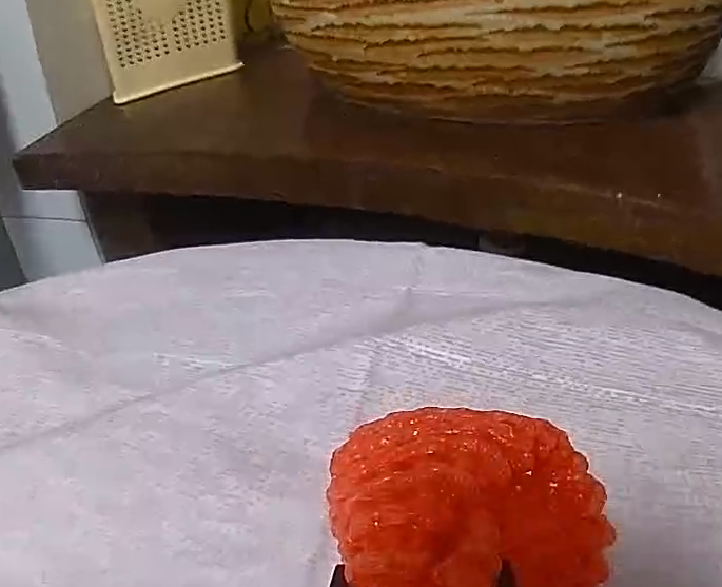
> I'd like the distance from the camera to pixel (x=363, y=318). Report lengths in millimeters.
256mm
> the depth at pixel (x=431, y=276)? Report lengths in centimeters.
27.4cm
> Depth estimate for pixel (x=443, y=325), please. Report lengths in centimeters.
24.8cm
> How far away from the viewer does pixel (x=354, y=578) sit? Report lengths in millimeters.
115mm
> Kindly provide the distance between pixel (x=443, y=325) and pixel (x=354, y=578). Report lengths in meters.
0.143m
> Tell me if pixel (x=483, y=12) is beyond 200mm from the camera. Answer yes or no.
Yes
